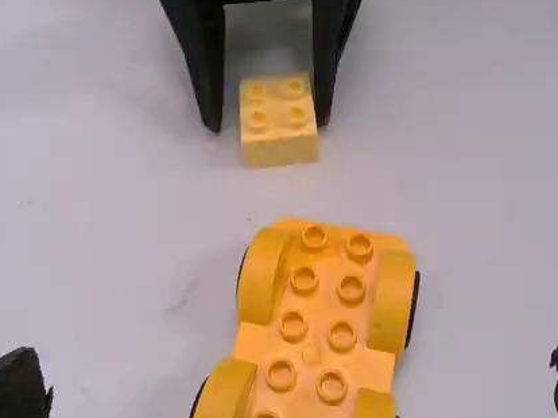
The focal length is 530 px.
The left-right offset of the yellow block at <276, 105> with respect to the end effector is 1.0 cm left.
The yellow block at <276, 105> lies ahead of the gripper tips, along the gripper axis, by 15.0 cm.
